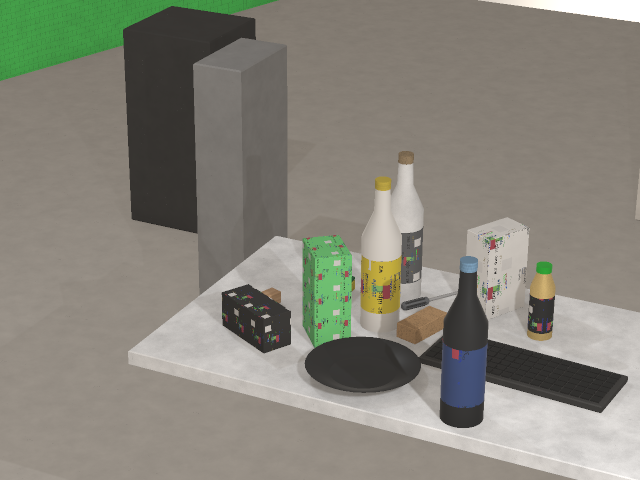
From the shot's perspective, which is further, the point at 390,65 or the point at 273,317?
the point at 390,65

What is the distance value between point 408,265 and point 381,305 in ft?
0.48

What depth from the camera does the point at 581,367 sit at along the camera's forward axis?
2.92m

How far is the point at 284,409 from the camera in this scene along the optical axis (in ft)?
13.48

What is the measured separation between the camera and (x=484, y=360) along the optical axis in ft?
8.93

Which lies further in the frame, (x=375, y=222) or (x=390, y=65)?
(x=390, y=65)

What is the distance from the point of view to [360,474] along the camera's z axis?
383.3 cm

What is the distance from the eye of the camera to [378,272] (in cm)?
302.3

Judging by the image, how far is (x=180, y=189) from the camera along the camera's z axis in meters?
5.07

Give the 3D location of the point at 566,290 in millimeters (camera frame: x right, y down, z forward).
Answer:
(728, 149, 4749)

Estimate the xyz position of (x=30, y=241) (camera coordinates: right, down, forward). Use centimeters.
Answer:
(-90.9, 0.5, 504.3)

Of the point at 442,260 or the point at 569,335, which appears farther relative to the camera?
the point at 442,260

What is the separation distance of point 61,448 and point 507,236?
1.41 meters

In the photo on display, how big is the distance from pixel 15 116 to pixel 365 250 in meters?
3.34

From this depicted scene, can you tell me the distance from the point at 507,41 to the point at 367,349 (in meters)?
4.20

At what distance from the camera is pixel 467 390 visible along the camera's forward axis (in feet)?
8.94

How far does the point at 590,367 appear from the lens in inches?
114.95

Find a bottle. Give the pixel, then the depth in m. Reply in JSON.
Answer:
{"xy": [541, 303], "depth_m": 3.017}
